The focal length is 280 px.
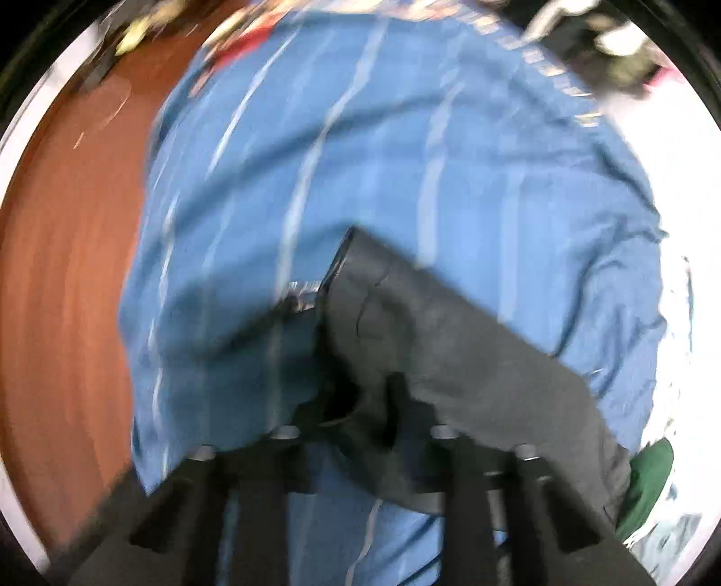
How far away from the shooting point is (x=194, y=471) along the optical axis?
0.191ft

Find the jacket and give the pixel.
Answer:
(432, 325)

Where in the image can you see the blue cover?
(360, 157)
